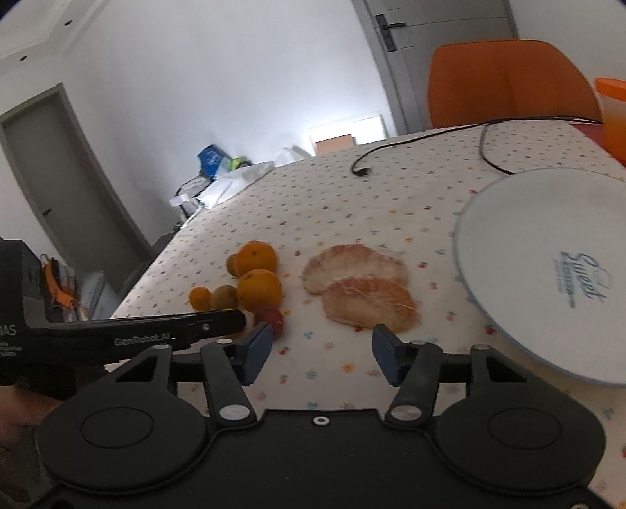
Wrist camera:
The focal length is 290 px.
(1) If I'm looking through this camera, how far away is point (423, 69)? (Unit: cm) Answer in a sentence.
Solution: From the lens, point (423, 69) is about 131.2cm away.
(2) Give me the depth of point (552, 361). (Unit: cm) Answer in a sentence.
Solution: The distance from the camera to point (552, 361) is 9.3cm.
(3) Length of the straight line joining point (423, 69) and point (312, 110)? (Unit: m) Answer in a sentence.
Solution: Point (312, 110) lies at a distance from point (423, 69) of about 0.723m.
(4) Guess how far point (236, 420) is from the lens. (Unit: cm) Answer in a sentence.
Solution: Point (236, 420) has a depth from the camera of 5.3cm.
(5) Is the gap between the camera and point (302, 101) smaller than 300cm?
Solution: Yes.
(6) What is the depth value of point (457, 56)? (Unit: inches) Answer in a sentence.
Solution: In camera coordinates, point (457, 56) has a depth of 21.1in.
